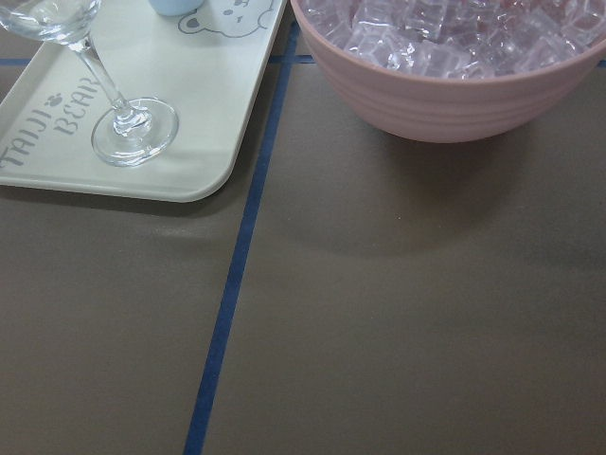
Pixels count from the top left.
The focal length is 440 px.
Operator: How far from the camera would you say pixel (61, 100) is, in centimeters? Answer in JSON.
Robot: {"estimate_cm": 38.7}
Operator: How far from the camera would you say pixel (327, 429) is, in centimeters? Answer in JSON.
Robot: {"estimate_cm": 23.2}
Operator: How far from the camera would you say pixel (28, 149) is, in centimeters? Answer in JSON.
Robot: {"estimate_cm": 36.2}
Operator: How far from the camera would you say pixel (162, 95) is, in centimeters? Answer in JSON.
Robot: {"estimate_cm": 37.6}
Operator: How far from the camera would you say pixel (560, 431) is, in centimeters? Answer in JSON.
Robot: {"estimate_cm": 21.8}
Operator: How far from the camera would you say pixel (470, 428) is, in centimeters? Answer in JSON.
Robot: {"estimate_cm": 22.4}
